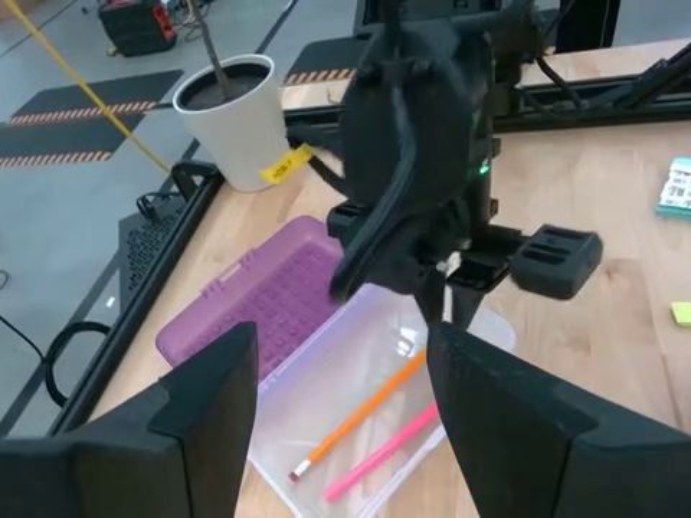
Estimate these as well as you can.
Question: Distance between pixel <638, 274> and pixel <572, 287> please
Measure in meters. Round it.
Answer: Approx. 0.22 m.

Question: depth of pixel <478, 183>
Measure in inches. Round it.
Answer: Approx. 11 in.

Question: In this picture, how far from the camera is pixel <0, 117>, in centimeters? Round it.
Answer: Approx. 350 cm.

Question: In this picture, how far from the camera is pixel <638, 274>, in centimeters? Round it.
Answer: Approx. 43 cm.

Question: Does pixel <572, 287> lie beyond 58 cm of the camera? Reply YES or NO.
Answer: NO.

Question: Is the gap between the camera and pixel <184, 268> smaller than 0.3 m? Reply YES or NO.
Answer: NO.

